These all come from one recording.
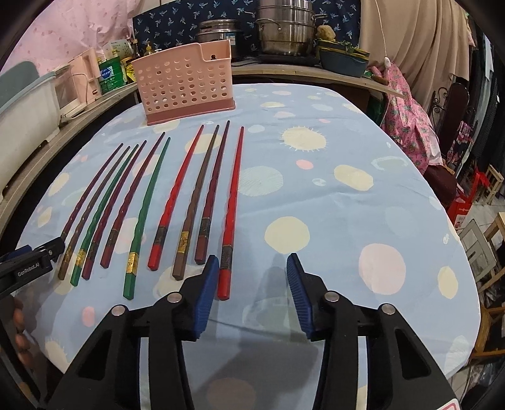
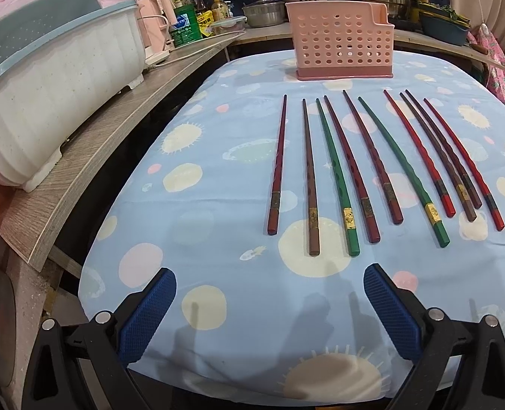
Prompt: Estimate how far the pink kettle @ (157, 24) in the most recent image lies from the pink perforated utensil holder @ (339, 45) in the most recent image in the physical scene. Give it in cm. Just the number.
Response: 60.6

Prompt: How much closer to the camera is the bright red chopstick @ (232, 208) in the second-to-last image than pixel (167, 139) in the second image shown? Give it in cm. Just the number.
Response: 14.9

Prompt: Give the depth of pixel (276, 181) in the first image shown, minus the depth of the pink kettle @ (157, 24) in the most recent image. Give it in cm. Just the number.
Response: -33.7

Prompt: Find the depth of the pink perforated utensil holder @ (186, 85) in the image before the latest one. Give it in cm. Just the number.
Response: 28.6

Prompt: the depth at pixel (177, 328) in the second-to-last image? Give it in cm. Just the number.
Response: 6.1

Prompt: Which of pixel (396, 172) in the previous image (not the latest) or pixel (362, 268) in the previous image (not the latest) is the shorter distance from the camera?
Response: pixel (362, 268) in the previous image (not the latest)

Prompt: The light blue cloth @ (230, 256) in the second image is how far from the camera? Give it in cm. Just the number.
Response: 17.4

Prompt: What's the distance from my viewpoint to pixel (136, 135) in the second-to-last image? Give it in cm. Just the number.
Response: 30.8

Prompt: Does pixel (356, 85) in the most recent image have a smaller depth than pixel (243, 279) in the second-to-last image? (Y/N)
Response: N

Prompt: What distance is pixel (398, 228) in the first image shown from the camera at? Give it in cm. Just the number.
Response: 14.8

